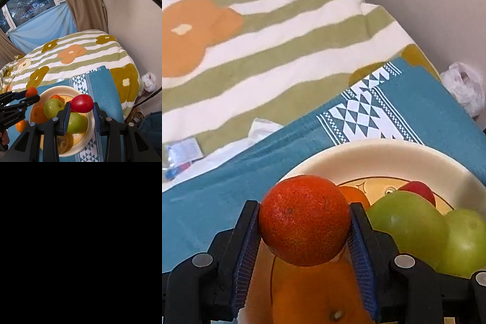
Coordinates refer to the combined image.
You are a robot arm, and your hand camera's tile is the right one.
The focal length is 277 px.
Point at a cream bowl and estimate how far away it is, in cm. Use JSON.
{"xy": [401, 156], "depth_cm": 19.6}
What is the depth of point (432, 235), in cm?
12.7
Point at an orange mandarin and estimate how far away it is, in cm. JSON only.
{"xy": [305, 226], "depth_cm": 9.7}
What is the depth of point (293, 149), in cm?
22.4
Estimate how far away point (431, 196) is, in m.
0.179
